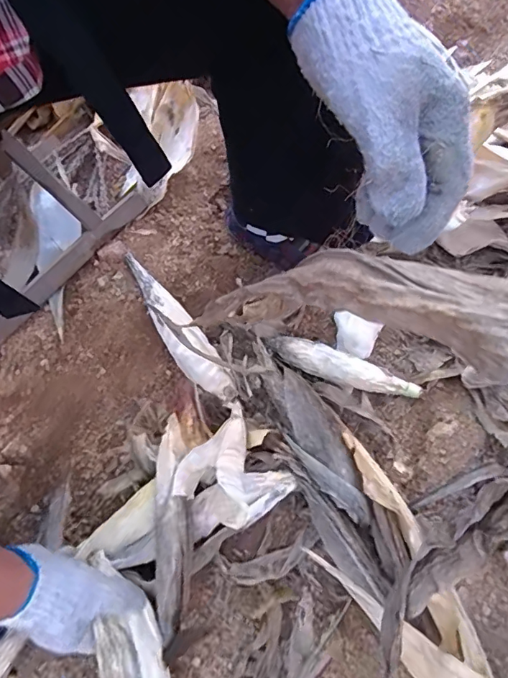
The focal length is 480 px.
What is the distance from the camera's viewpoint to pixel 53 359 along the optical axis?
2.150 ft

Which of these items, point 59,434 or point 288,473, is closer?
point 288,473

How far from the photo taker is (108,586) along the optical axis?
491mm

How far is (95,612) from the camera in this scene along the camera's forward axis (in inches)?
18.70

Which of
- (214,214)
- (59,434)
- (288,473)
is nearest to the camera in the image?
(288,473)

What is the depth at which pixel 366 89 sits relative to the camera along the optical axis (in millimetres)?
219

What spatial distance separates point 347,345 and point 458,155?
41.8cm

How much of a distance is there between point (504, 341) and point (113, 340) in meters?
0.614

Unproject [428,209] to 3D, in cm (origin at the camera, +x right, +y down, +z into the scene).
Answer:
(9.8, -7.3, 25.4)

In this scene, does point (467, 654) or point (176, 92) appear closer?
point (467, 654)

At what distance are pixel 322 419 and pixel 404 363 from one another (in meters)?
0.150

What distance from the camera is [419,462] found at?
559mm

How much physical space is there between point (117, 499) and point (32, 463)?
0.108 m

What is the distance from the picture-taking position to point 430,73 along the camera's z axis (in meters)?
0.216

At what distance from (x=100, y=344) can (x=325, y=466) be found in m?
0.334

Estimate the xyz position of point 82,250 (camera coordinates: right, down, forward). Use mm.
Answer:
(-234, -127, 680)

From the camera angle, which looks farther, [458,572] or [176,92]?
[176,92]

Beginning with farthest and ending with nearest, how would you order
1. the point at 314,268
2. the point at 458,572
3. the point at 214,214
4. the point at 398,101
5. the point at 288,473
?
1. the point at 214,214
2. the point at 288,473
3. the point at 458,572
4. the point at 398,101
5. the point at 314,268

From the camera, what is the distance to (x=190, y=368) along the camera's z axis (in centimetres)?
62.2

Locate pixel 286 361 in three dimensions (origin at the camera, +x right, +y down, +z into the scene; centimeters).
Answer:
(4.5, 2.6, 63.6)

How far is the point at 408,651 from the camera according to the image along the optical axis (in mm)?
426

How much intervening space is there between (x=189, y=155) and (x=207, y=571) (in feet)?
1.744

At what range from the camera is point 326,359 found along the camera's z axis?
2.004ft
